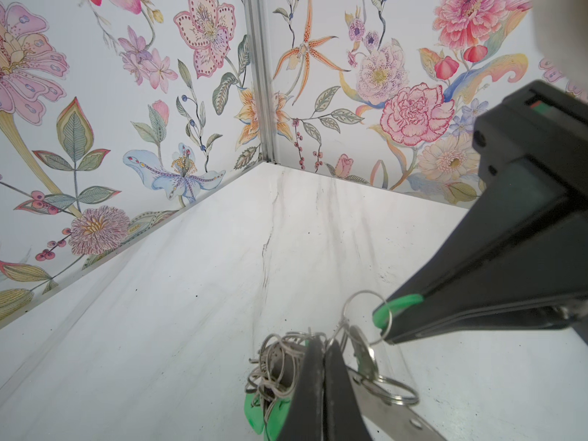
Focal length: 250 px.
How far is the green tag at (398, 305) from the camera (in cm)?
10.3
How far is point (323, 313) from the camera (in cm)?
34.0
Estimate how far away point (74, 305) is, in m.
0.345
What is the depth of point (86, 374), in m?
0.276
